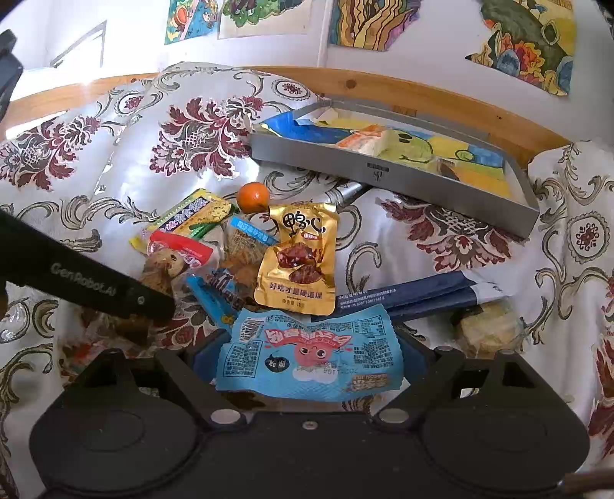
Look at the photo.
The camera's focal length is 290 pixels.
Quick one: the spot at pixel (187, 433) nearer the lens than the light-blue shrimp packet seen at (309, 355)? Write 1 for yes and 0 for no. 1
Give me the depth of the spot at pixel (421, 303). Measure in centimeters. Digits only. 20.3
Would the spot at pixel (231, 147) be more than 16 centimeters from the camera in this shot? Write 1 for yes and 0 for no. 1
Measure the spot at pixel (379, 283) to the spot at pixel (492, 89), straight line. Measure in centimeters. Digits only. 50.1
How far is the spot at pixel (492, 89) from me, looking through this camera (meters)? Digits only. 0.401
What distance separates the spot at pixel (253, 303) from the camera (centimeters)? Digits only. 21.0
